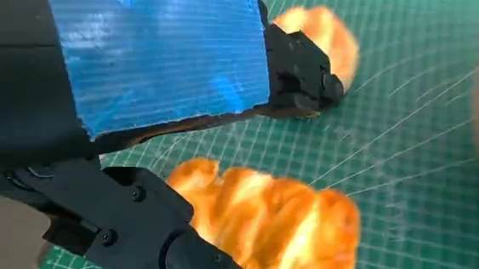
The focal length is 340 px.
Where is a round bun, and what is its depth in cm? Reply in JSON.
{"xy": [327, 33], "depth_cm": 21.0}
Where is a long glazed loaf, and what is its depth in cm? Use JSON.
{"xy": [277, 231], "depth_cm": 16.1}
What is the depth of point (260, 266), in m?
0.16
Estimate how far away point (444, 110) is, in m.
0.24
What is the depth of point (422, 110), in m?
0.24
